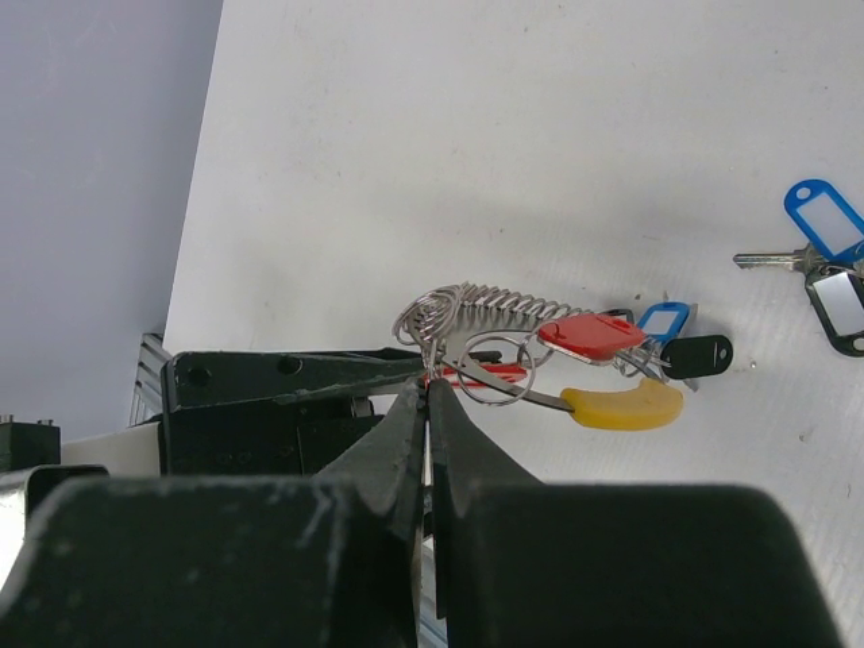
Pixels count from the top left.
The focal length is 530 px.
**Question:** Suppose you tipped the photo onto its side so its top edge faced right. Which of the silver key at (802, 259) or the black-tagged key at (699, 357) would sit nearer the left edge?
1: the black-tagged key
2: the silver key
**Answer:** 1

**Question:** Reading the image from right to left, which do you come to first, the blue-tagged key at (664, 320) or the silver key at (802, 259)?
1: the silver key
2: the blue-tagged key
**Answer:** 1

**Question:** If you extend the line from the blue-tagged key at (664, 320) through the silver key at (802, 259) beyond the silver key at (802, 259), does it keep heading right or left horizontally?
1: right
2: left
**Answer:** 1

